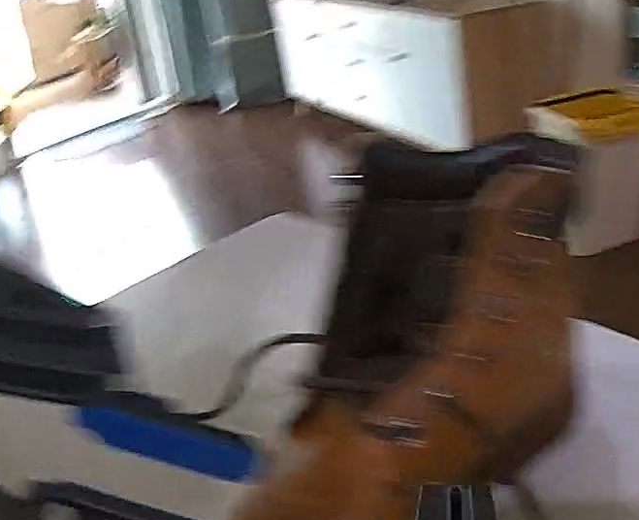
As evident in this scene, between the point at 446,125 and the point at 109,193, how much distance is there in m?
1.491

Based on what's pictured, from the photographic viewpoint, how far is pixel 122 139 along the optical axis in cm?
358.7

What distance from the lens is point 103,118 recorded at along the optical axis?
3879 millimetres

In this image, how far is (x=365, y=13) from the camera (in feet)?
7.749

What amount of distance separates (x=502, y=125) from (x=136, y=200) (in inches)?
57.46

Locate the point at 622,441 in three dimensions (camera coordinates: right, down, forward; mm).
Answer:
(164, 98, 361)

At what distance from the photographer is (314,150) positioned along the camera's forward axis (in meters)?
2.858

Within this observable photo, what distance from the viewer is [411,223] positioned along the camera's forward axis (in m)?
0.336

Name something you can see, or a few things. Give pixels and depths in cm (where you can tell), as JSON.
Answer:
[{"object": "white bin", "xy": [617, 183], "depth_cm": 171.6}, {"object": "boot", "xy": [447, 339]}, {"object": "white cabinet", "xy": [389, 67], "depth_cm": 235.7}]

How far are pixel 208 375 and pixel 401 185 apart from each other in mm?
238

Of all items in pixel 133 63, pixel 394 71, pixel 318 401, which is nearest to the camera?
pixel 318 401

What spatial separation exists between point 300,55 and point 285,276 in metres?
2.512

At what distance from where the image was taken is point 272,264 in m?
0.633

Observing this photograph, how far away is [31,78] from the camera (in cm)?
464.8

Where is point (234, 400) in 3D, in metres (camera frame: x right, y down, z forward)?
(-0.058, 0.091, 0.473)

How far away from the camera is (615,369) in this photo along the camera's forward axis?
416mm

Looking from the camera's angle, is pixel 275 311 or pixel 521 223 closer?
pixel 521 223

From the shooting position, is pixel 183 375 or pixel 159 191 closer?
pixel 183 375
